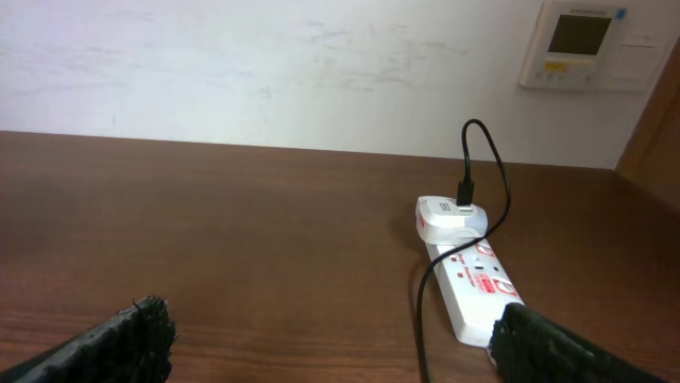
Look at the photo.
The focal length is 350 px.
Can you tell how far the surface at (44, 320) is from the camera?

28.0 cm

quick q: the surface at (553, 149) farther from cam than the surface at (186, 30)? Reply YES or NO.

YES

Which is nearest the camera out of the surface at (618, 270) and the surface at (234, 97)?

the surface at (618, 270)

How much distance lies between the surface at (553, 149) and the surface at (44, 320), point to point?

75.0 cm

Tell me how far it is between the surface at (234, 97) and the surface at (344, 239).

33.2 cm

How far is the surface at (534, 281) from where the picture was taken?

36.2 cm

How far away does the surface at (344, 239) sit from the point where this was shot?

40.1 cm

